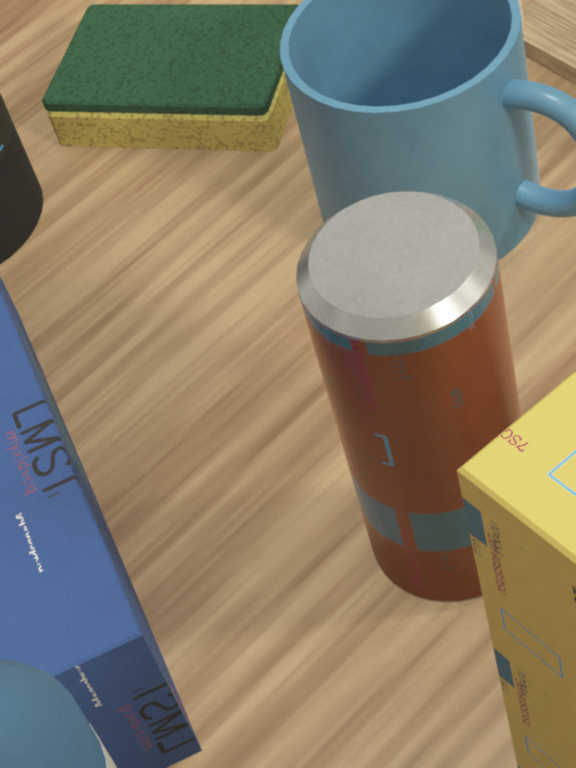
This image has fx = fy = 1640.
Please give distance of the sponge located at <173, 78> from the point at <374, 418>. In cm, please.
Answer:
Roughly 26.7 cm
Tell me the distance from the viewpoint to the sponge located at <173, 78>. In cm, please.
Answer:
Roughly 66.2 cm
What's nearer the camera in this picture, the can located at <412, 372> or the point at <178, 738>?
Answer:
The can located at <412, 372>
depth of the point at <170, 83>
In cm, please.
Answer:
Roughly 66.0 cm
